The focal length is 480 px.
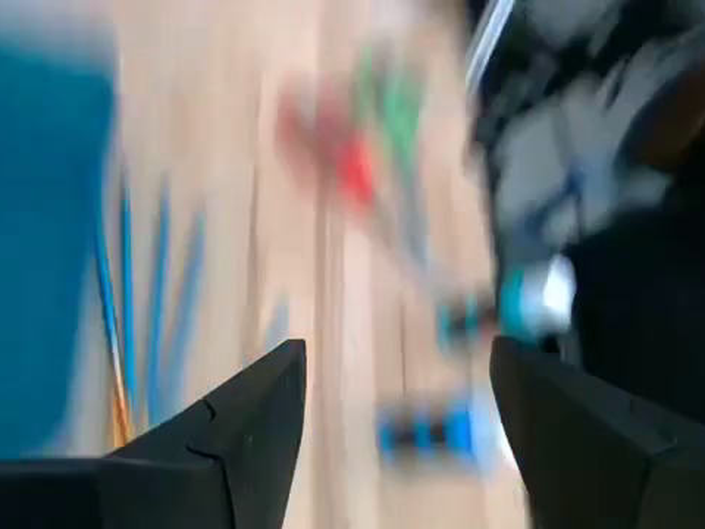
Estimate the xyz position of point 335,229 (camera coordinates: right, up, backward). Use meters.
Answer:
(-0.012, 0.025, -0.346)

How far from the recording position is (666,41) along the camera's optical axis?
0.640m

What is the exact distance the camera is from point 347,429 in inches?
11.65

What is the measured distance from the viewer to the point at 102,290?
0.245 metres

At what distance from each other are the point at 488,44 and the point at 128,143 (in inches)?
16.01

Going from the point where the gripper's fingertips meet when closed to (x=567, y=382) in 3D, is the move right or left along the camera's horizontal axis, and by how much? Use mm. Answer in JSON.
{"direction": "right", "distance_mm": 26}

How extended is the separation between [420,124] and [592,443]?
0.410 meters

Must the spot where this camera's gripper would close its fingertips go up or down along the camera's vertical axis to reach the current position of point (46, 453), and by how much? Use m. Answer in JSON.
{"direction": "down", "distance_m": 0.064}

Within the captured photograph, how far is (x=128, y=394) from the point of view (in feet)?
0.768

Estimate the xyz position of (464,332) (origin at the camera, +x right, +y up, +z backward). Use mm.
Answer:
(87, -53, -367)

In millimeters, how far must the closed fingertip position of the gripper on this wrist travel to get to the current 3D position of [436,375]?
255

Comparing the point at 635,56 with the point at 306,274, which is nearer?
the point at 306,274

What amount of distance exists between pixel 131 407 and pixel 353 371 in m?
0.136

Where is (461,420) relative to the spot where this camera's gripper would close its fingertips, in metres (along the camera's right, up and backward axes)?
(0.050, -0.065, -0.148)

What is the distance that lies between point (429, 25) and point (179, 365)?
44.4cm

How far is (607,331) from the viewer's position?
2.220ft

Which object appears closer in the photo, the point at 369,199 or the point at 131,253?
the point at 131,253

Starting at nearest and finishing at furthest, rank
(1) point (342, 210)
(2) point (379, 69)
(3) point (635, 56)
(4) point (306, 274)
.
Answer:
(4) point (306, 274), (1) point (342, 210), (2) point (379, 69), (3) point (635, 56)

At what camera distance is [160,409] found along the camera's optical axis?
241 mm

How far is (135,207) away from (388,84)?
265mm

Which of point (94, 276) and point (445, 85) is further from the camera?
point (445, 85)

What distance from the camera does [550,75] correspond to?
2.202ft

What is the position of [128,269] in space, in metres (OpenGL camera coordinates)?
(-0.121, -0.003, -0.256)

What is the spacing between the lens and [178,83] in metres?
0.314

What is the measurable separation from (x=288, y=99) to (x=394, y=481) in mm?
282

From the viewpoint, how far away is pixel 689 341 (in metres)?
0.599

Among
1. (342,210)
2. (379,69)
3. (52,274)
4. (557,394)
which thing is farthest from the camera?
(379,69)
